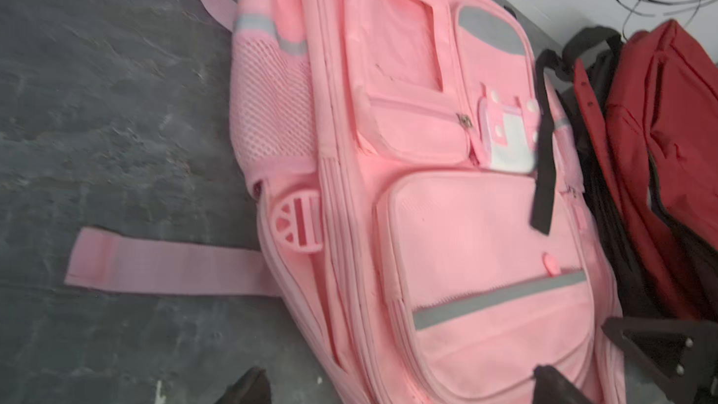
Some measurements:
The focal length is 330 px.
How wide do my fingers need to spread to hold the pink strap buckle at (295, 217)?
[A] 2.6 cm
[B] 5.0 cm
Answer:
[A] 2.6 cm
